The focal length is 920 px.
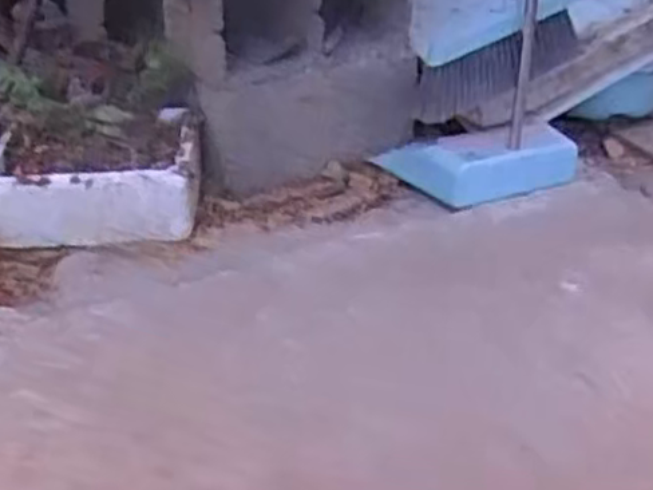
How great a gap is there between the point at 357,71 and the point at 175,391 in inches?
28.00

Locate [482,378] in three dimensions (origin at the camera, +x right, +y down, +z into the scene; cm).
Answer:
(19.1, 16.3, 112.3)

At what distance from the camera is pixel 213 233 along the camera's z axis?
4.732ft

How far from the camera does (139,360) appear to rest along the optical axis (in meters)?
1.136

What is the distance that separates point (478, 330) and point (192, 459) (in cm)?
40.9

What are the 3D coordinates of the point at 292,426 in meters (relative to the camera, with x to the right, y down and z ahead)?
(-0.039, 0.205, 1.035)

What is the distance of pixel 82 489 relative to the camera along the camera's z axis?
96.2 cm

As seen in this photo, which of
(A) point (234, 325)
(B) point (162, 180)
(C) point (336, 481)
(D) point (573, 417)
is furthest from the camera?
(B) point (162, 180)

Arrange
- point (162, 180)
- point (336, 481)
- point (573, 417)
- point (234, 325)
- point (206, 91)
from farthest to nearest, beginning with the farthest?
point (206, 91), point (162, 180), point (234, 325), point (573, 417), point (336, 481)

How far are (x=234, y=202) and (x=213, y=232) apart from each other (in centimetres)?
10.2

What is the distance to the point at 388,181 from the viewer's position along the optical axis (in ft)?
5.290

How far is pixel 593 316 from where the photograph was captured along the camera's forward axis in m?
1.236

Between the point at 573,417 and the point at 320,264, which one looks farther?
the point at 320,264

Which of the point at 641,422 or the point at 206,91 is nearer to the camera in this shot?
the point at 641,422

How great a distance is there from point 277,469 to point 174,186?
1.773ft

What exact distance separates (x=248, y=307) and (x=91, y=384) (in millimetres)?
242

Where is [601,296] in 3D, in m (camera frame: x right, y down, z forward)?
(0.381, 0.071, 1.274)

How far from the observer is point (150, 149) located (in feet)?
4.889

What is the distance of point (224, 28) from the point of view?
1418 millimetres

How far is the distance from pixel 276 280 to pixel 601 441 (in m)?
0.484

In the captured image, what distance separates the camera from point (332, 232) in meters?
1.445

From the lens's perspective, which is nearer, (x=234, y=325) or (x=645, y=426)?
(x=645, y=426)

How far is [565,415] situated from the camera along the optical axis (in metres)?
1.086
